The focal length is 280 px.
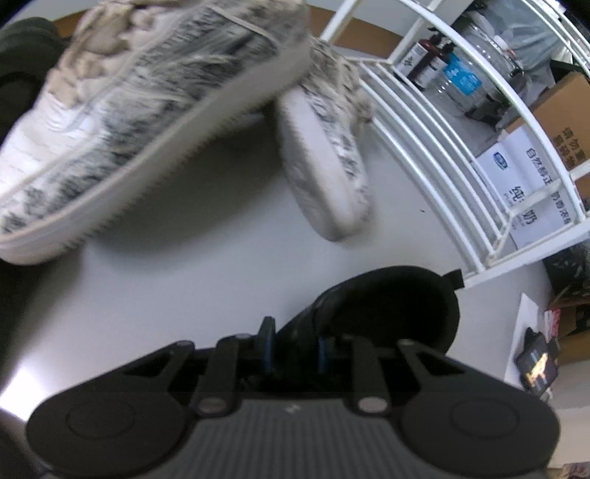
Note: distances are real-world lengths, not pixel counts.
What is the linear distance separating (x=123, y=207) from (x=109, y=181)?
0.021 metres

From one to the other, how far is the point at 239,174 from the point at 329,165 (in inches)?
4.77

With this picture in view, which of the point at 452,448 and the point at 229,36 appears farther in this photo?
the point at 229,36

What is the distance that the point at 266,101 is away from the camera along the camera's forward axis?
0.183 m

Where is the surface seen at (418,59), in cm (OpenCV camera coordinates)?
(30.0, -47.9, 47.5)

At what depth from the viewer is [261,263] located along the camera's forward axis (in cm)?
24.8

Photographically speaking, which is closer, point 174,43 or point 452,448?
point 452,448

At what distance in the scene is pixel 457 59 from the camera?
0.459 meters

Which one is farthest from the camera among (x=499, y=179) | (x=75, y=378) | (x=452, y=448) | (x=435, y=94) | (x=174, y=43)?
(x=435, y=94)

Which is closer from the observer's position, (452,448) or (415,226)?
(452,448)

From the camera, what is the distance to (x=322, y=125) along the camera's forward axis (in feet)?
0.609

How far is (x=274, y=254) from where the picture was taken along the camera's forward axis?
25.6cm

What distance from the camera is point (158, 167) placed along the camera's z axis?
0.445 feet

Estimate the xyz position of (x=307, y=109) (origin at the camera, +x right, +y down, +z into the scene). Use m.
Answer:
(0.011, -0.114, 0.186)

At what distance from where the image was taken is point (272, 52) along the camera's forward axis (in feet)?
0.477

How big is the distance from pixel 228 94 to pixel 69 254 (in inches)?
7.49

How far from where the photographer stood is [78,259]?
18.6cm

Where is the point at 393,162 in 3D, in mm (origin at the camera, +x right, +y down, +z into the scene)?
(151, -146, 376)

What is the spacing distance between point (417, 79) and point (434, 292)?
2.170 ft

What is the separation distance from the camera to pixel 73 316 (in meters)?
0.170

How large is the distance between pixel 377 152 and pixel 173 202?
0.942 ft

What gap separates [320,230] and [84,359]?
23.6 centimetres

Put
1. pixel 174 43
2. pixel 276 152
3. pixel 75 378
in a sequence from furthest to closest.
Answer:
1. pixel 276 152
2. pixel 75 378
3. pixel 174 43
